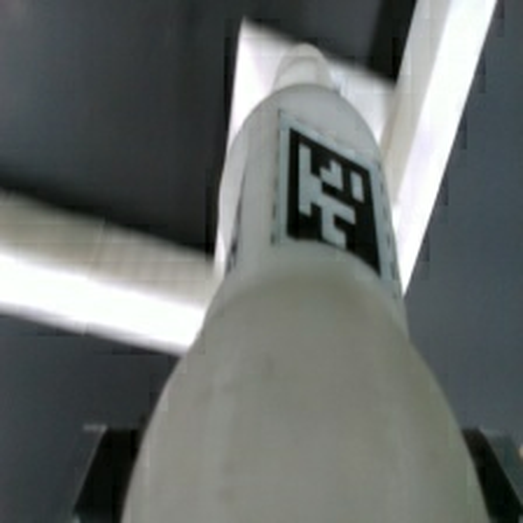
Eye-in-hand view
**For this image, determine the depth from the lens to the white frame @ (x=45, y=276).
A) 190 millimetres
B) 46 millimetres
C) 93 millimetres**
A

